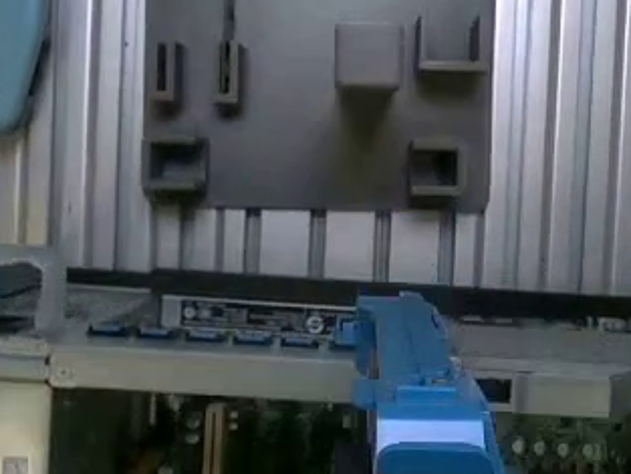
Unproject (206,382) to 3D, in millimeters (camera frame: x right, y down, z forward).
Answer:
(-42, 57, 316)

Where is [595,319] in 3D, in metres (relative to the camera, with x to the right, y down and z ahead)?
(0.162, 0.048, 0.448)

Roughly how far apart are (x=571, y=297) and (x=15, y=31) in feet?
1.150

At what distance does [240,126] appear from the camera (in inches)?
18.62

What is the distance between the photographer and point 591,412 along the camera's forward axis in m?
0.310

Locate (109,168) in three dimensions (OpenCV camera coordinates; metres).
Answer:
(-0.122, -0.041, 0.483)

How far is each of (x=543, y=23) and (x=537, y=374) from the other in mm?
247

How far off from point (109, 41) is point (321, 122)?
0.135 meters

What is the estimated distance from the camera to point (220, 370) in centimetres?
31.6

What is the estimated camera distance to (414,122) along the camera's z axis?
1.546 ft

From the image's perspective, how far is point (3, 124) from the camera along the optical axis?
1.492 feet

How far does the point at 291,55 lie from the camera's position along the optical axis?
0.470 m

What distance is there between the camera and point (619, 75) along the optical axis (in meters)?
0.469

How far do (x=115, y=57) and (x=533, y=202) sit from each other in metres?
0.265

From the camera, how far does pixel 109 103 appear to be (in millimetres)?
481

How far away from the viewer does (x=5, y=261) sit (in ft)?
1.138

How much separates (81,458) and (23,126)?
0.715 feet

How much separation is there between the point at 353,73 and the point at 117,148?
20.2 centimetres
